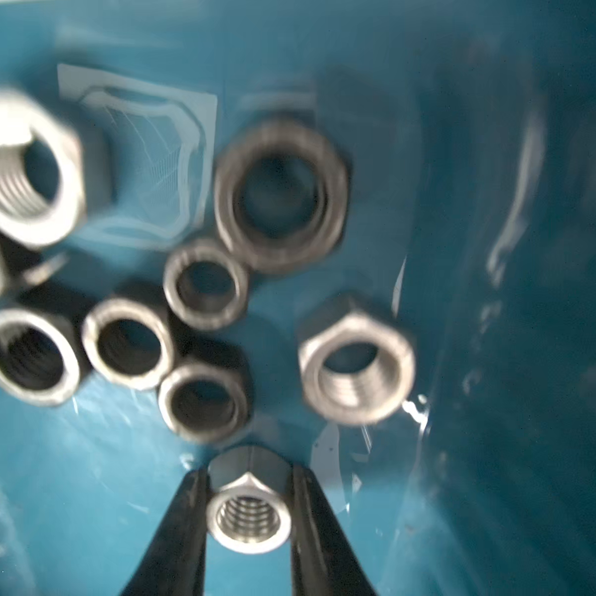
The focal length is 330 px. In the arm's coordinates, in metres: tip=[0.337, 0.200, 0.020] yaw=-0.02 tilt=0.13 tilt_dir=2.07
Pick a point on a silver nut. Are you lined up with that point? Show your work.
Silver nut: pixel (248, 511)
Going straight down, the gripper lands at: (256, 488)
Offset right in the picture ≈ -0.002 m
Offset up in the picture ≈ -0.003 m
Picture right, in the arm's axes = (cos(yaw), sin(yaw)) = (cos(-0.02), sin(-0.02)) = (1.000, -0.020)
Picture up, in the arm's axes = (-sin(yaw), cos(yaw)) = (0.020, 1.000)
Move = offset right × picture right + offset up × picture up = -0.002 × (1.000, -0.020) + (-0.003) × (0.020, 1.000) = (-0.002, -0.003) m
New position = tip + move = (0.337, 0.200) + (-0.002, -0.003) = (0.335, 0.197) m
Length of the move = √((-0.002)² + (-0.003)²) = 0.004 m
Lined up (within 0.02 m)? 0.004 < 0.02, so yes
